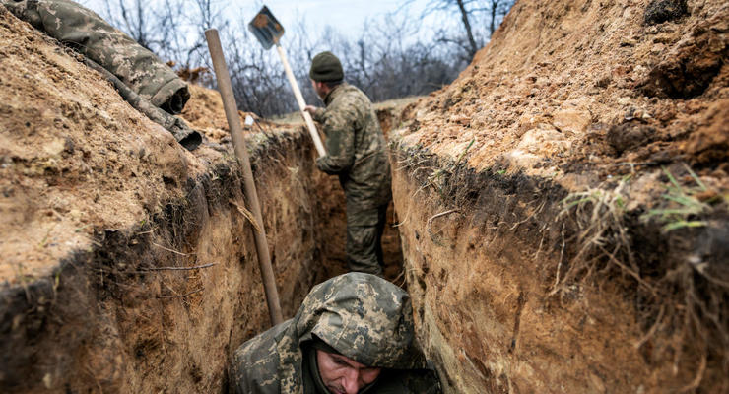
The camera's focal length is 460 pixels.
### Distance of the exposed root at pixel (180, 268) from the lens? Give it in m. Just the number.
1.3

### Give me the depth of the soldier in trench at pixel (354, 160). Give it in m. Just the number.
3.0

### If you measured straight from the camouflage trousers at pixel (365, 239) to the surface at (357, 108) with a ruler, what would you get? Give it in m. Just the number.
0.9

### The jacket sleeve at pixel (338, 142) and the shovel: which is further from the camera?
shovel

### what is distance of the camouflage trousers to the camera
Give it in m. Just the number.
3.1

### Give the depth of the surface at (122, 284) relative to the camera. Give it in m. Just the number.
1.2

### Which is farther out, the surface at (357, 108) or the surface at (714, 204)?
surface at (357, 108)

